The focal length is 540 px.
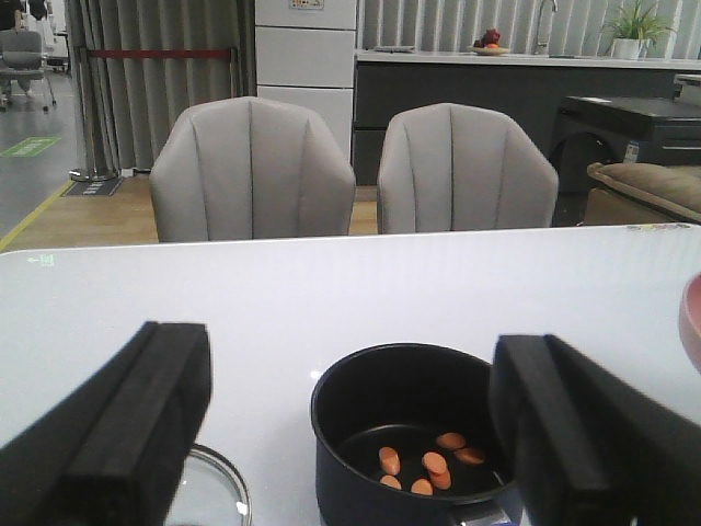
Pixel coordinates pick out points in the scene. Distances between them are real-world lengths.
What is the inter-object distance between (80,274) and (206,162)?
0.59 metres

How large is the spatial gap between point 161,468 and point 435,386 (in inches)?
16.41

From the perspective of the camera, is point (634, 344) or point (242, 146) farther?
point (242, 146)

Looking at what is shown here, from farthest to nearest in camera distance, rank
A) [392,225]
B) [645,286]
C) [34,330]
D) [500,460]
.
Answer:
1. [392,225]
2. [645,286]
3. [34,330]
4. [500,460]

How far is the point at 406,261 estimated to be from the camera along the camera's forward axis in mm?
857

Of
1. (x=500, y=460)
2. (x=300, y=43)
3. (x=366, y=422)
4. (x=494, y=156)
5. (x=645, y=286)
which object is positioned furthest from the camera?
(x=300, y=43)

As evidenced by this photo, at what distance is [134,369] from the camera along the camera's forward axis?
3.65 inches

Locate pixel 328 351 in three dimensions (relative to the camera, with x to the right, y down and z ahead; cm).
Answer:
(-2.7, 13.0, 61.9)

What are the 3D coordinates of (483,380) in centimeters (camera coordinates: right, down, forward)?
(10.9, 11.7, 44.5)

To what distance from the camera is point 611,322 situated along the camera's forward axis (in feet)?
2.31

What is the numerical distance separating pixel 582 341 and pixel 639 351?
0.06m

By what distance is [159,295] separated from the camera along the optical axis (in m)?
0.73

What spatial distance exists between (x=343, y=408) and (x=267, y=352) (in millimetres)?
170

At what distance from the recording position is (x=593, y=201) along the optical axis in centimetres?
188.1

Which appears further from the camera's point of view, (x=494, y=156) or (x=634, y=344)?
(x=494, y=156)

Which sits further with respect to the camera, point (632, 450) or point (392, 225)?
point (392, 225)

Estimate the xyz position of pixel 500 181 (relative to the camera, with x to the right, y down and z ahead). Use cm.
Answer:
(39.5, -15.2, 143.3)

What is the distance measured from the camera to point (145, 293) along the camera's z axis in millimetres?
731

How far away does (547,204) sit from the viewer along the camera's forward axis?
4.514 feet

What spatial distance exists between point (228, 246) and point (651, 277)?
66.8 cm

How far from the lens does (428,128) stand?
1419mm

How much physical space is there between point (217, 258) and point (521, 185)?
87.6 centimetres

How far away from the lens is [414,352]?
47.2cm
